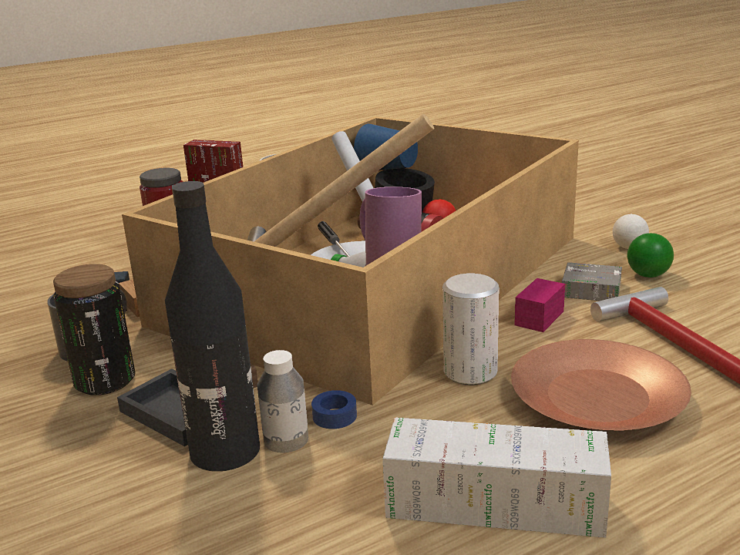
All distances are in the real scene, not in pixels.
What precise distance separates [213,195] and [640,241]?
63.7 cm

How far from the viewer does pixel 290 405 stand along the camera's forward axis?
0.889 meters

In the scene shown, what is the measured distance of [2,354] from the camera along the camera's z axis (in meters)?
1.144

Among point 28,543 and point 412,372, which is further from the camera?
point 412,372

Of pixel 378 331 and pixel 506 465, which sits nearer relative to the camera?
pixel 506 465

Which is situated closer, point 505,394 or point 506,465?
point 506,465

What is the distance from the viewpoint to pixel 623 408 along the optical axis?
949 millimetres

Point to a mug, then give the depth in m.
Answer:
(389, 219), 1.055 m

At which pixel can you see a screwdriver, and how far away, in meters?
(331, 235), 1.382 meters

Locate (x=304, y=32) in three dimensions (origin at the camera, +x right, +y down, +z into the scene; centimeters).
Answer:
(-30.0, -111.5, 384.3)

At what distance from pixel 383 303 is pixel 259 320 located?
177 millimetres

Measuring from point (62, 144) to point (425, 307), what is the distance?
1.472 metres

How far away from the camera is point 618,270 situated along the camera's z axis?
4.059ft

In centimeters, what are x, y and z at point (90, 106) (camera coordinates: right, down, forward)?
(-85.7, -52.3, 258.7)

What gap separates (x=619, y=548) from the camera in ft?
2.477

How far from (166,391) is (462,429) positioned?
0.402 m

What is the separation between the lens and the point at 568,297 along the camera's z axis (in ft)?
4.006

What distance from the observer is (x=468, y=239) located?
43.54 inches

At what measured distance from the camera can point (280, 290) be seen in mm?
1007
